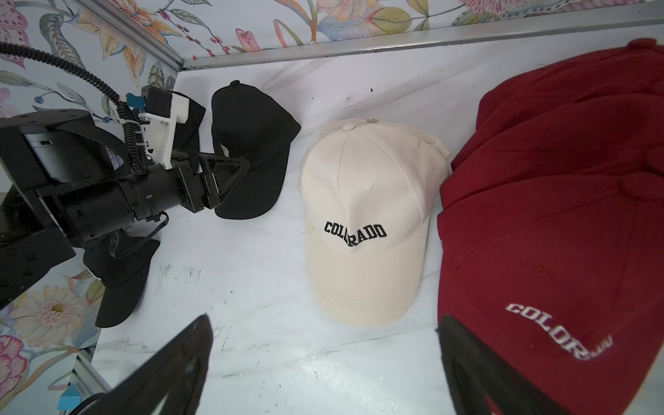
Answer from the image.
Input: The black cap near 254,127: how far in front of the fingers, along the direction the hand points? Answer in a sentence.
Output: Only counting the approach direction, the black cap near 254,127 is forward of the fingertip plane by 32.8 cm.
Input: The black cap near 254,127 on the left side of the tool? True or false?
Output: true
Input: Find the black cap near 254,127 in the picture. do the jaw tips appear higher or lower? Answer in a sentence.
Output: In the picture, the jaw tips appear lower than the black cap near 254,127.
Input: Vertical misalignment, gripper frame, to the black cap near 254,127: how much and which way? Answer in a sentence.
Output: The vertical component of the black cap near 254,127's offset from the gripper axis, in the wrist image, is 1.5 cm up.
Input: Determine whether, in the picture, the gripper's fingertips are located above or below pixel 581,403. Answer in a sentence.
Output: In the picture, the gripper's fingertips are above pixel 581,403.
